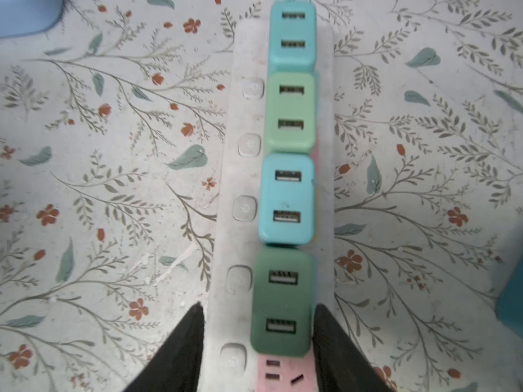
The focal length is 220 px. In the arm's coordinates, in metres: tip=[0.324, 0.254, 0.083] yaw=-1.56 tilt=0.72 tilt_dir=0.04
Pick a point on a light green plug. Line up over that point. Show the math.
Light green plug: at (291, 108)
Spot straight below the gripper: (256, 316)
Offset right in the picture ≈ 0.018 m
Offset up in the picture ≈ 0.089 m
Picture right, in the arm's axes = (cos(yaw), sin(yaw)) = (cos(-1.56), sin(-1.56)) = (0.011, -1.000)
Picture up, in the arm's axes = (-sin(yaw), cos(yaw)) = (1.000, 0.011)
Move = offset right × picture right + offset up × picture up = 0.018 × (0.011, -1.000) + 0.089 × (1.000, 0.011) = (0.089, -0.017) m
New position = tip + move = (0.324, 0.254) + (0.089, -0.017) = (0.413, 0.237) m
Distance to move = √(0.089² + (-0.017)²) = 0.091 m
Lined up before the move (within 0.02 m)? 0.091 ≥ 0.02, so no
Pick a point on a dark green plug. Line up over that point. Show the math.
Dark green plug: at (281, 298)
Spot straight below the gripper: (256, 316)
Offset right in the picture ≈ 0.011 m
Offset up in the picture ≈ 0.007 m
Picture right, in the arm's axes = (cos(yaw), sin(yaw)) = (cos(-1.56), sin(-1.56)) = (0.011, -1.000)
Picture up, in the arm's axes = (-sin(yaw), cos(yaw)) = (1.000, 0.011)
Move = offset right × picture right + offset up × picture up = 0.011 × (0.011, -1.000) + 0.007 × (1.000, 0.011) = (0.007, -0.011) m
New position = tip + move = (0.324, 0.254) + (0.007, -0.011) = (0.331, 0.243) m
Distance to move = √(0.007² + (-0.011)²) = 0.013 m
Lined up before the move (within 0.02 m)? 0.013 < 0.02, so yes
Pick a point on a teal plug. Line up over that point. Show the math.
Teal plug: at (293, 33)
Spot straight below the gripper: (256, 316)
Offset right in the picture ≈ 0.020 m
Offset up in the picture ≈ 0.130 m
Picture right, in the arm's axes = (cos(yaw), sin(yaw)) = (cos(-1.56), sin(-1.56)) = (0.011, -1.000)
Picture up, in the arm's axes = (-sin(yaw), cos(yaw)) = (1.000, 0.011)
Move = offset right × picture right + offset up × picture up = 0.020 × (0.011, -1.000) + 0.130 × (1.000, 0.011) = (0.130, -0.019) m
New position = tip + move = (0.324, 0.254) + (0.130, -0.019) = (0.454, 0.235) m
Distance to move = √(0.130² + (-0.019)²) = 0.131 m
Lined up before the move (within 0.02 m)? 0.131 ≥ 0.02, so no
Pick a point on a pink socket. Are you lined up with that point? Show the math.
Pink socket: at (279, 373)
Spot straight below the gripper: (256, 316)
Offset right in the picture ≈ 0.013 m
Offset up in the picture ≈ -0.039 m
Picture right, in the arm's axes = (cos(yaw), sin(yaw)) = (cos(-1.56), sin(-1.56)) = (0.011, -1.000)
Picture up, in the arm's axes = (-sin(yaw), cos(yaw)) = (1.000, 0.011)
Move = offset right × picture right + offset up × picture up = 0.013 × (0.011, -1.000) + (-0.039) × (1.000, 0.011) = (-0.039, -0.013) m
New position = tip + move = (0.324, 0.254) + (-0.039, -0.013) = (0.285, 0.241) m
Distance to move = √((-0.039)² + (-0.013)²) = 0.041 m
Lined up (within 0.02 m)? 0.041 ≥ 0.02, so no
